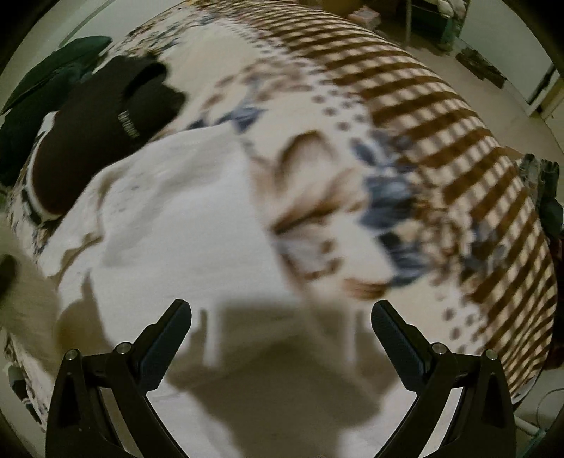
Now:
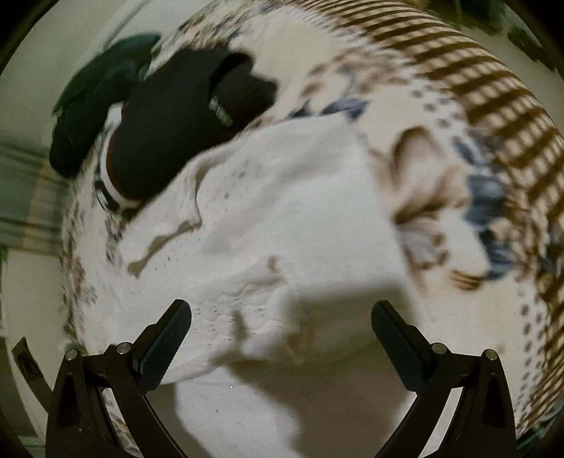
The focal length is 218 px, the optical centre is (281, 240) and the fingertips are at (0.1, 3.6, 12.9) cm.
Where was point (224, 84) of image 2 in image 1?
[136, 96]
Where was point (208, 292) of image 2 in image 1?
[107, 306]
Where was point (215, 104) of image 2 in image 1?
[125, 118]
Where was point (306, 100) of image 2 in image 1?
[206, 111]
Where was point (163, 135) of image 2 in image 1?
[79, 148]
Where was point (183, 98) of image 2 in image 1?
[100, 111]
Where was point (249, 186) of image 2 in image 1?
[140, 198]
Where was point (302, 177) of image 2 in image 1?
[183, 188]
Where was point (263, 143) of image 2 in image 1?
[156, 155]
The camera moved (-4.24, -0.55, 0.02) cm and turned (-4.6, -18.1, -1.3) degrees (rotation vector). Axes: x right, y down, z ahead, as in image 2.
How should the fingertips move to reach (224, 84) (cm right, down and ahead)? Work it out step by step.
In image 1: (136, 96)
Lens distortion: too large to triangulate
Estimated depth ~ 20.5 cm
Right of the camera ~ -6.9 cm
Down from the camera ~ -18.8 cm
Offset = (right, down, depth) - fingertips = (-6.9, -18.8, 20.5) - (0.1, 3.6, 12.9) = (-7.0, -22.4, 7.6) cm
Between the fingers? no
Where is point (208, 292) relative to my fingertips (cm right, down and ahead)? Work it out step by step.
In image 1: (107, 306)
Lens distortion: too large to triangulate
Estimated depth ~ 21.4 cm
Right of the camera ~ -7.6 cm
Down from the camera ~ 5.4 cm
Offset = (right, down, depth) - fingertips = (-7.6, 5.4, 21.4) - (0.1, 3.6, 12.9) = (-7.7, 1.8, 8.5) cm
Between the fingers? no
